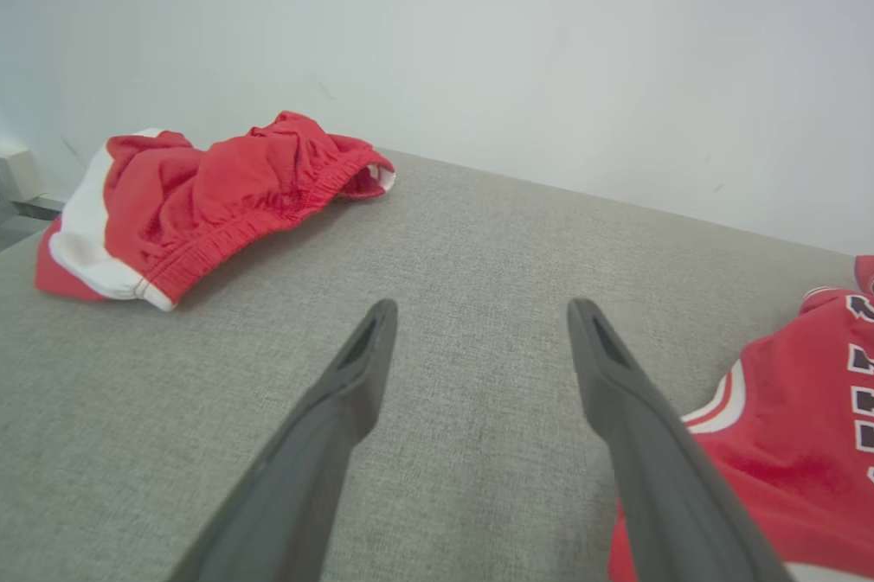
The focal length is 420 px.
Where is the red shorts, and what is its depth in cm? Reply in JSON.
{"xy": [208, 195], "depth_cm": 23.4}
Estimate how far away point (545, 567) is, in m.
0.16
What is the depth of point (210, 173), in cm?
24.2
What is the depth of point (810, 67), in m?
0.49
